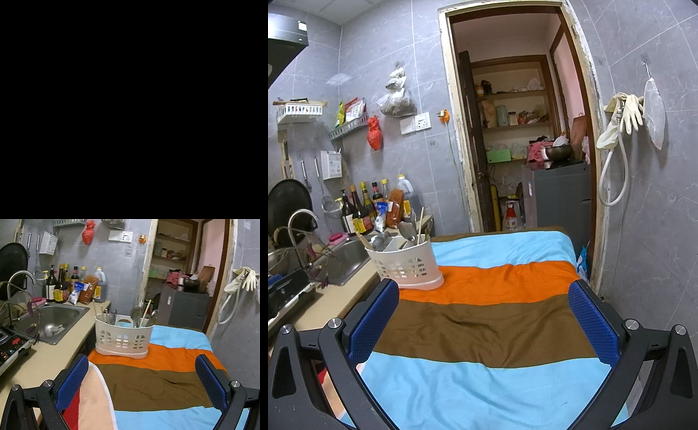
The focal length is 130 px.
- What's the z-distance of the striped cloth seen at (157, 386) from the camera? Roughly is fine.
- Around 34 centimeters.
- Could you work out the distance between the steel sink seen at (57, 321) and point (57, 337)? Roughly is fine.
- Around 40 centimeters.
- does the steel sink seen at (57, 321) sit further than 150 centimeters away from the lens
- No.
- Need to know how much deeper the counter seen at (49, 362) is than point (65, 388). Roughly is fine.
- Around 28 centimeters.
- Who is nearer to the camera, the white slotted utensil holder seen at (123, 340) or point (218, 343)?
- The white slotted utensil holder seen at (123, 340).
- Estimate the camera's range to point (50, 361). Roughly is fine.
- Around 36 centimeters.
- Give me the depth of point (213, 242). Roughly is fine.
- Around 127 centimeters.
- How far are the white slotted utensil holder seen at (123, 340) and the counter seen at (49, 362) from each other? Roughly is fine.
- Around 25 centimeters.
